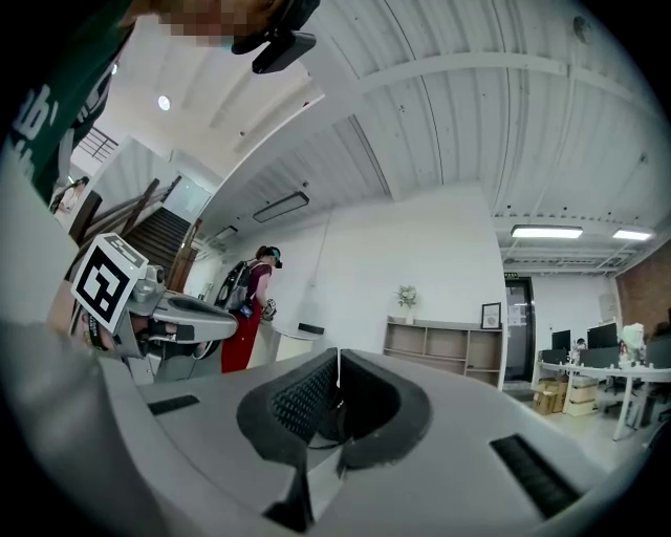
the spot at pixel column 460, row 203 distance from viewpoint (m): 1.2
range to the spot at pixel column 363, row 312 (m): 1.4
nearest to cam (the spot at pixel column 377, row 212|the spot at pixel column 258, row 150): spot at pixel column 258, row 150
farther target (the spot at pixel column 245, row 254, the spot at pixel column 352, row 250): spot at pixel column 245, row 254
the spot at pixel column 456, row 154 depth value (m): 1.1
